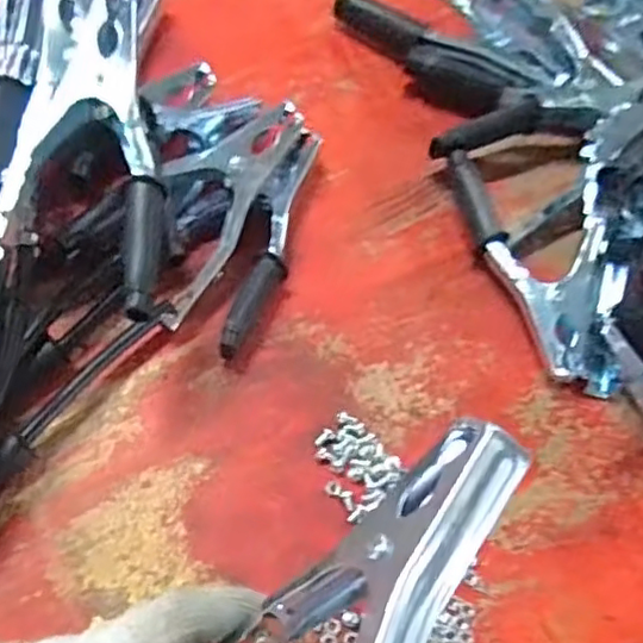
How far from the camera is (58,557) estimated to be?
1.063ft

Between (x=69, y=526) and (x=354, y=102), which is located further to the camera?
(x=354, y=102)

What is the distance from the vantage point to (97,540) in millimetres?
332

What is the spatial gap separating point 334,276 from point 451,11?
0.217 m

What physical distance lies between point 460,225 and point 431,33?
4.85 inches

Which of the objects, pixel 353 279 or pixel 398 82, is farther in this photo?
pixel 398 82

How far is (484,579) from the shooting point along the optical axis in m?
0.359

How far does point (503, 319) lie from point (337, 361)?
0.100 m

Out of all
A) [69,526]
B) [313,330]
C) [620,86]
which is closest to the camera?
[69,526]

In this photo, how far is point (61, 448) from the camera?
13.82 inches

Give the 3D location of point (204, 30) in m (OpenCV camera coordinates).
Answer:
(-0.083, -0.181, 0.503)

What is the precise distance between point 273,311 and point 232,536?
13.4 centimetres

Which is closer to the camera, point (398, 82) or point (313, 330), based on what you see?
point (313, 330)

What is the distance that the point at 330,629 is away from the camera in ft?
1.082

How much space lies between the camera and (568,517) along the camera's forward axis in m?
0.385

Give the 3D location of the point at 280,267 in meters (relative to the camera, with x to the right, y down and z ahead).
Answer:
(-0.027, -0.025, 0.407)

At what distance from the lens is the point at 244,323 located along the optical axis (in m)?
0.390

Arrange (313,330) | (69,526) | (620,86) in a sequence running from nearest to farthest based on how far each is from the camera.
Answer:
(69,526)
(313,330)
(620,86)

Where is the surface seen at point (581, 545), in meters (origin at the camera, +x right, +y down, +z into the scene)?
(0.139, 0.125, 0.379)

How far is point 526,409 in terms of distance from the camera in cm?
41.0

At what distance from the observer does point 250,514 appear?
0.354 m

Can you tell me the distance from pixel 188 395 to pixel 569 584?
230 millimetres

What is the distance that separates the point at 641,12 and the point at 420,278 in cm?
23.5
